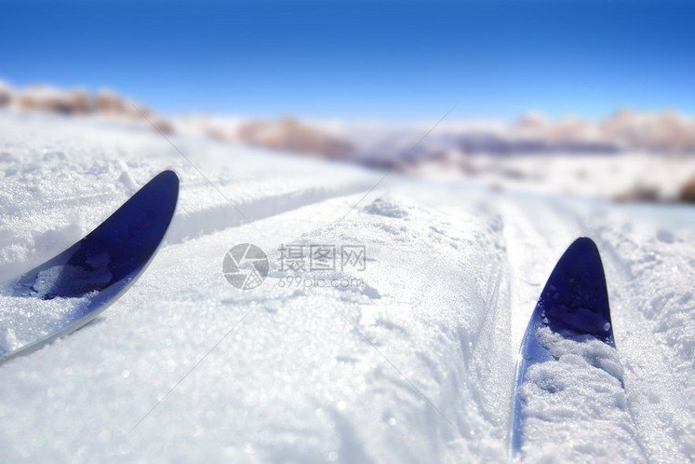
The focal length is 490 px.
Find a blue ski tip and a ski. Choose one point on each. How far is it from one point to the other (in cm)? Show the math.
Blue ski tip: at (565, 318), depth ≈ 31.4 cm
Ski: at (576, 388), depth ≈ 25.4 cm
Gap in the image plane ≈ 4.1 cm
Depth gap = 31.4 − 25.4 = 6.0 cm
Straight-line distance = √(gap in the image plane² + depth gap²) = √(4.1² + 6.0²) = 7.3 cm
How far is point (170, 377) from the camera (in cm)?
21.8
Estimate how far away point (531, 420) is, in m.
0.233
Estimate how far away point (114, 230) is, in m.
0.349
